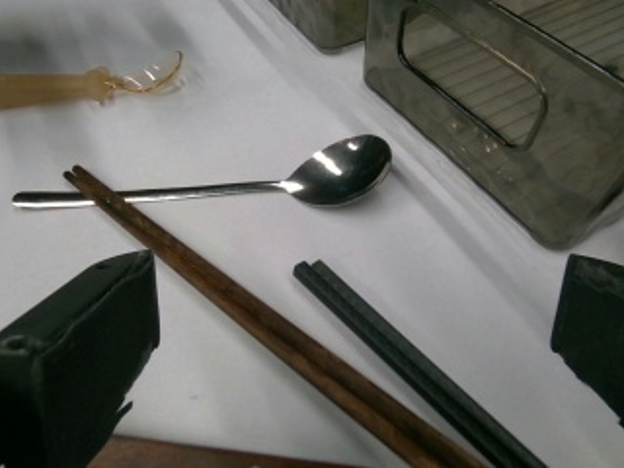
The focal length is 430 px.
distant one of the point at (500, 422), the point at (311, 172): point at (311, 172)
camera depth of the point at (4, 217) (cm): 20.6
depth reading for the point at (75, 404) (cm): 6.2
farther object (the point at (572, 428) | the point at (365, 145)): point at (365, 145)
the point at (353, 307) camera range (cm): 16.3
the point at (75, 404) to the point at (365, 145) straight line (cm): 15.9
distance the point at (353, 307) to the point at (4, 217) (cm): 17.6
